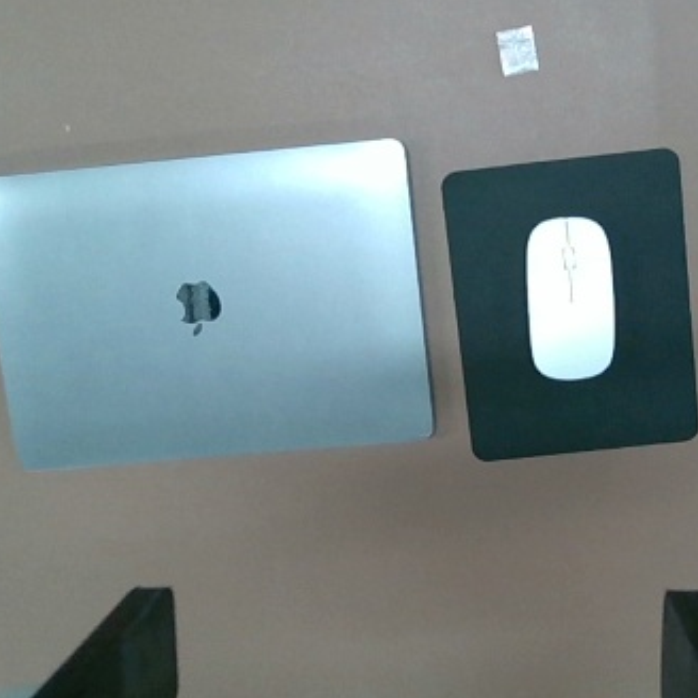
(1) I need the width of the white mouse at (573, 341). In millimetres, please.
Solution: 57 mm or so.
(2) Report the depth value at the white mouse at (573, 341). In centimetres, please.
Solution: Estimated at 57.6 cm.
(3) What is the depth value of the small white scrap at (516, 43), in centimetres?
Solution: Around 54.9 cm.
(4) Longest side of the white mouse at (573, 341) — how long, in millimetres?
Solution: Roughly 113 mm.
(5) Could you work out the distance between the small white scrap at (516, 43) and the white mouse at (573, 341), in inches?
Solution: Straight line: 8.1 in.
